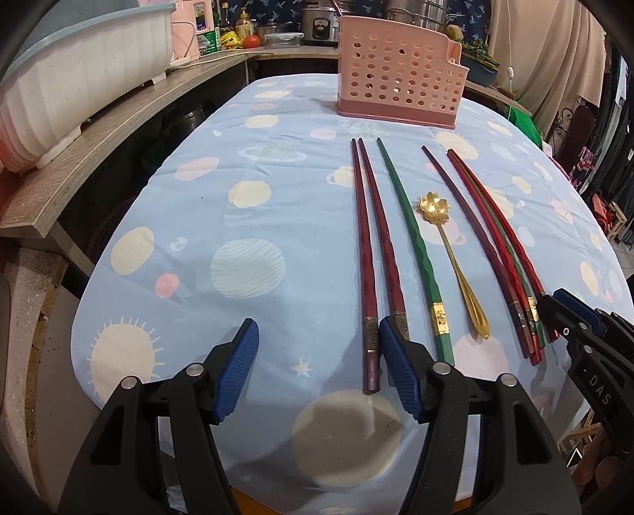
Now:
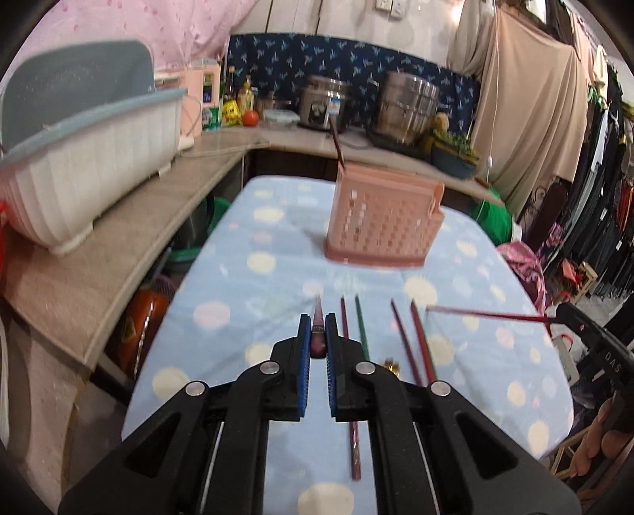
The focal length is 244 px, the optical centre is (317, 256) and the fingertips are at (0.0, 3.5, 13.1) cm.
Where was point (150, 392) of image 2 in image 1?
[107, 263]
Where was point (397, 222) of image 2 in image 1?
[414, 67]
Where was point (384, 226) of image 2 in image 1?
[399, 71]
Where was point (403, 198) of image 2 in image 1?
[415, 39]
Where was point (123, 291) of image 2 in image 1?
[94, 151]
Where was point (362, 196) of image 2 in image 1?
[368, 37]
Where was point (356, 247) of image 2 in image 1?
[371, 96]
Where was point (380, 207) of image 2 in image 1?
[392, 49]
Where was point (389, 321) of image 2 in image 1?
[423, 162]
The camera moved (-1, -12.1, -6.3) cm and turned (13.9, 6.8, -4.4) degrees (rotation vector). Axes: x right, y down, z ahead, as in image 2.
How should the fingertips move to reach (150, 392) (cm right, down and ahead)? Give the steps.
Same point in image 1: (107, 263)
Lens distortion: significant, but it mostly cancels in the depth
Without the rotation = (107, 263) rotated by (-13.9, -6.8, 4.4) degrees = (40, 308)
Parallax in x = 40 - 150 = -110 px
Pixels from centre = 40 - 317 = -277 px
Depth = (focal length * move right - pixels from centre * move ahead) / parallax = (244 * (-1) - (-277) * (-6.3)) / (-110) = (-244 - 1745.1) / (-110) = -1989.1 / (-110) = 18.1 cm
Right of the camera: about -17.6 cm
Down from the camera: about 14.3 cm
Offset = (right, down, depth) - fingertips = (-17.6, 14.3, 18.1) - (0.0, 3.5, 13.1) = (-17.6, 10.8, 5.0) cm
Between the fingers? no
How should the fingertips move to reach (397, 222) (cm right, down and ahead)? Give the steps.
Same point in image 1: (414, 67)
Lens distortion: too large to triangulate
Estimated depth: about 35.1 cm
Right of the camera: about 12.0 cm
Down from the camera: about -5.1 cm
Offset = (right, down, depth) - fingertips = (12.0, -5.1, 35.1) - (0.0, 3.5, 13.1) = (12.0, -8.6, 22.0) cm
Between the fingers? no
